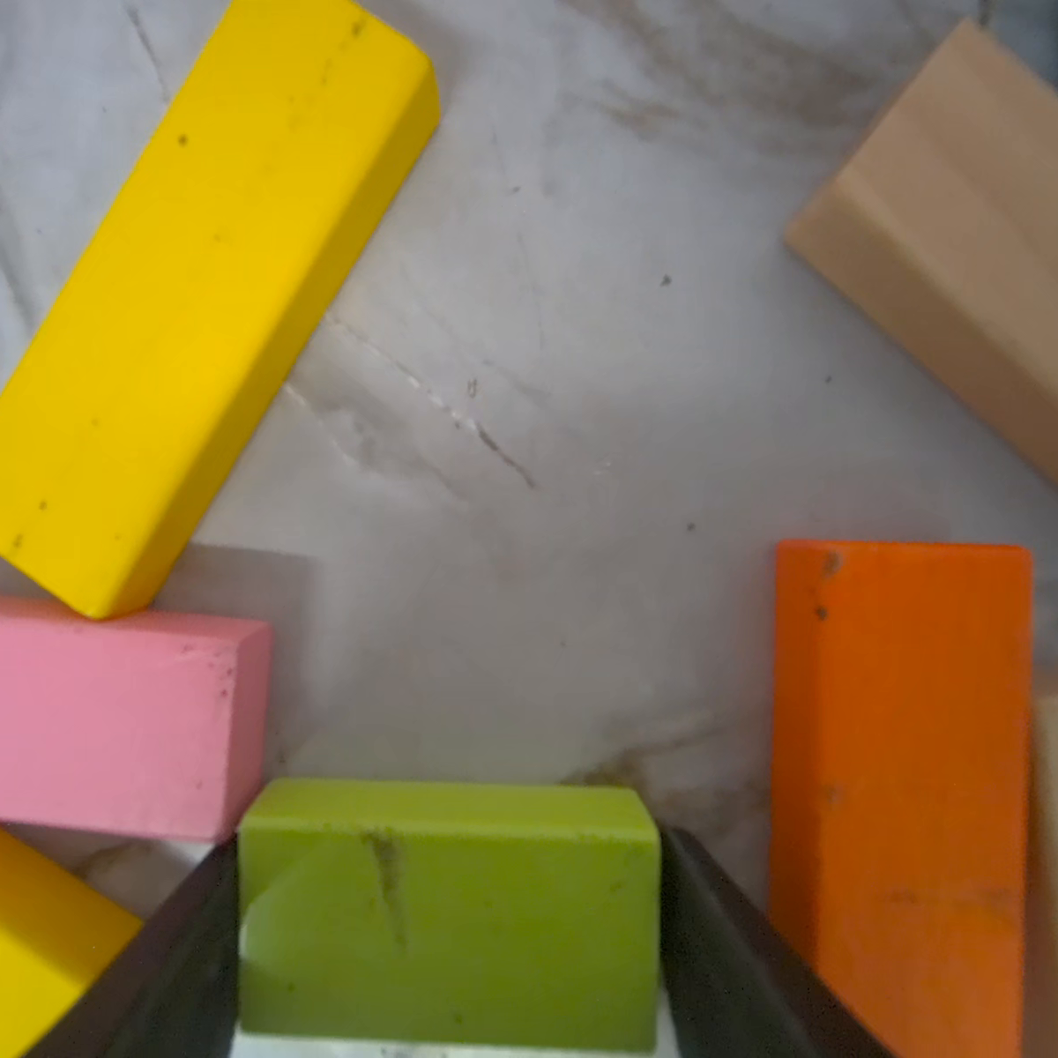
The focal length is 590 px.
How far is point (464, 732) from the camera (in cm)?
9.8
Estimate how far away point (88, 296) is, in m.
0.085
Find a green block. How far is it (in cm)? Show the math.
Location: (448, 912)
Edge pixels: (241, 907), (658, 921)
Size in pixels = √((658 - 241)² + (921 - 907)²) = 417 px
Physical size ≈ 5.8 cm
Depth = focal length · physical size / size in pixels = 590 · 5.8 / 417 = 8.2 cm
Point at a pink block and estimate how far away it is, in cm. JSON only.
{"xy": [13, 711], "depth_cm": 8.6}
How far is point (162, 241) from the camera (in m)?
0.085
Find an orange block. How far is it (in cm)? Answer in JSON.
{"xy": [901, 622], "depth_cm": 8.1}
